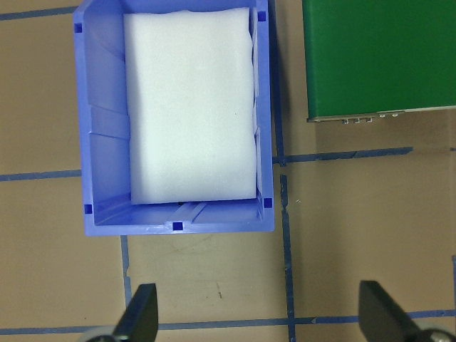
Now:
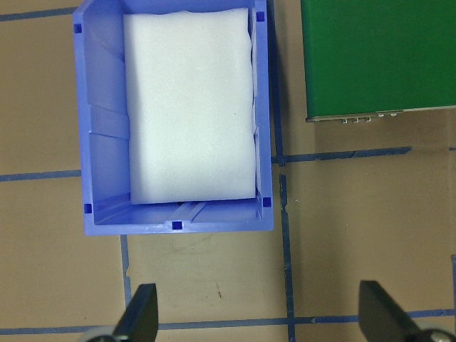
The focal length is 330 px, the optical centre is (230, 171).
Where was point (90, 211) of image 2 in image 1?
[90, 212]
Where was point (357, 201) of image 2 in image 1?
[358, 201]
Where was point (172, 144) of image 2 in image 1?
[173, 144]
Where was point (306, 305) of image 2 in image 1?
[306, 305]
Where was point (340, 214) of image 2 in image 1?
[340, 215]
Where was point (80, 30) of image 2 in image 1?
[80, 30]
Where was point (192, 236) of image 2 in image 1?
[192, 236]
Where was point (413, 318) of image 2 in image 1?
[414, 319]
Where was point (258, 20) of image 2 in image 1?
[259, 20]
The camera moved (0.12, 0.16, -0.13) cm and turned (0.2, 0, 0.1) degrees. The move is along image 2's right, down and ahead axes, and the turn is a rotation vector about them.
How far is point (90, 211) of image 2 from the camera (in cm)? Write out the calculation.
Same point in image 1: (90, 212)
Lens distortion: small
Without the rotation = (90, 212) rotated by (-0.2, 0, -0.1) degrees = (90, 213)
Disparity in y = 213 − 211 = 2 px, too small to triangulate
Estimated depth ≈ 34.8 cm
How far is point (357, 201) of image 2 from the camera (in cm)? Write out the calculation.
Same point in image 1: (358, 201)
Lens distortion: small
Without the rotation = (358, 201) rotated by (-0.2, 0, -0.1) degrees = (358, 202)
Disparity in x = 358 − 357 = 1 px, too small to triangulate
Estimated depth ≈ 46.6 cm
